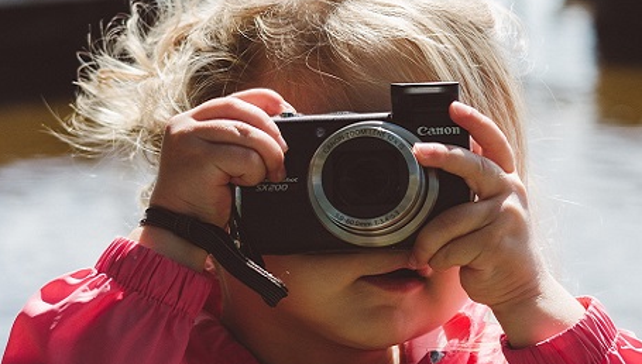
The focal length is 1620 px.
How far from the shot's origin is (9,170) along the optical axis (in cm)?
891

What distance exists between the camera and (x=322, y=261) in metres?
1.51

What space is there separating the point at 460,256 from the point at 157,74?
1.73ft

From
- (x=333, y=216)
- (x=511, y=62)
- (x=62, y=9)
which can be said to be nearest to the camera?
(x=333, y=216)

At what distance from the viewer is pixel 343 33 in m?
1.60

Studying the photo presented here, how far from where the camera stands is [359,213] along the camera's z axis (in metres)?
1.46

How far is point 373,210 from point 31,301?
33cm

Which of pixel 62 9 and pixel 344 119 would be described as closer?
pixel 344 119

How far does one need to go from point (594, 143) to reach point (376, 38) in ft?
26.9

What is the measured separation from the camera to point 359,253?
4.88ft

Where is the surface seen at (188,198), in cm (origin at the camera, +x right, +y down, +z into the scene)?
(-12, 2, 152)

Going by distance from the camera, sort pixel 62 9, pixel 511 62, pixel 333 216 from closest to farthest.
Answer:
pixel 333 216
pixel 511 62
pixel 62 9

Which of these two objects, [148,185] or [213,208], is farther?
[148,185]

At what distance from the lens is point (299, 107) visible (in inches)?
63.9

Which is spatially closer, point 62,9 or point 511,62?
point 511,62

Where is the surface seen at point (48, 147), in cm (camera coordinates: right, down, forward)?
(-160, -20, 961)

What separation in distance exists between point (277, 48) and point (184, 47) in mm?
165

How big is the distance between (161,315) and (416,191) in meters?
0.26

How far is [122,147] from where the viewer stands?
1.97 meters

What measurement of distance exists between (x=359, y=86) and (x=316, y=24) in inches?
3.3

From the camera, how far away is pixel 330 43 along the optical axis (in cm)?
161

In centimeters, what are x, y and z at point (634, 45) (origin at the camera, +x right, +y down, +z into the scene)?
(289, -126, 1491)

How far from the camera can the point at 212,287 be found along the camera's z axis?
5.08ft
